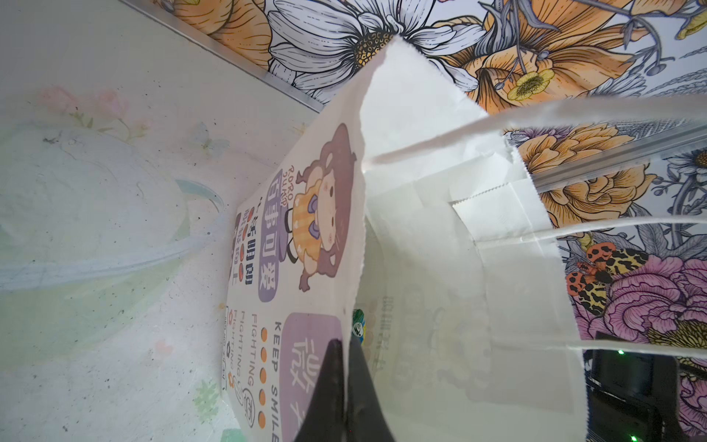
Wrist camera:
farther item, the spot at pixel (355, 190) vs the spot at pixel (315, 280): the spot at pixel (315, 280)
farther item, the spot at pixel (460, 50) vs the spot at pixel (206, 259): the spot at pixel (460, 50)
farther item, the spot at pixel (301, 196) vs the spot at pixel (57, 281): the spot at pixel (57, 281)
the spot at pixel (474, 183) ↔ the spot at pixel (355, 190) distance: 5.6 inches
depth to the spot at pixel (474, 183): 7.7 inches
